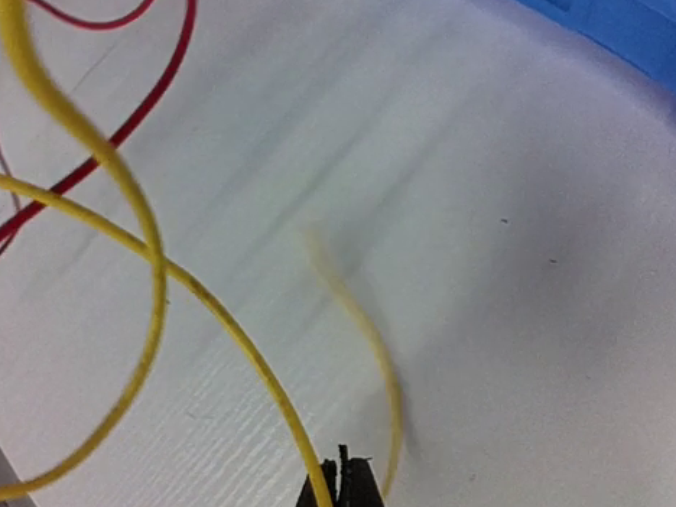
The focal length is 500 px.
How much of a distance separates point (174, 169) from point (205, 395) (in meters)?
0.082

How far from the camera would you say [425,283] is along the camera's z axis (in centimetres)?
14.4

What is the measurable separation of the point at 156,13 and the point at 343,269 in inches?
6.00

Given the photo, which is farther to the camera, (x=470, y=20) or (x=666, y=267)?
(x=470, y=20)

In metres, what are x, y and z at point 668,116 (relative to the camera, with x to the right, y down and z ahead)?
(0.111, -0.045, 0.137)

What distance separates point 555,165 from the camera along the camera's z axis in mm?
143

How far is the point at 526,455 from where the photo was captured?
125 millimetres

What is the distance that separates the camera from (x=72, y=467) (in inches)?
6.09

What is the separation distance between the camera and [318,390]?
14.3cm

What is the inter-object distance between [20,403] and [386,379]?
0.480 ft

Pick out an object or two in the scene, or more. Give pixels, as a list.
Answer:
- red wire (103, 25)

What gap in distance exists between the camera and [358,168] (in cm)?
15.8

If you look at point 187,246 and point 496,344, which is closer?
point 496,344

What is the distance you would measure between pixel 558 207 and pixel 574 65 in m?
0.053

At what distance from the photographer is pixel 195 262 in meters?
0.163

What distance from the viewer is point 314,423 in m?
0.141

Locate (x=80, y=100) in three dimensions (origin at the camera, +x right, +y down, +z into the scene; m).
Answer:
(-0.118, -0.069, 0.199)

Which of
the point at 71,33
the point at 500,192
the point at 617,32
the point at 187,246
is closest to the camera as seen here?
the point at 617,32
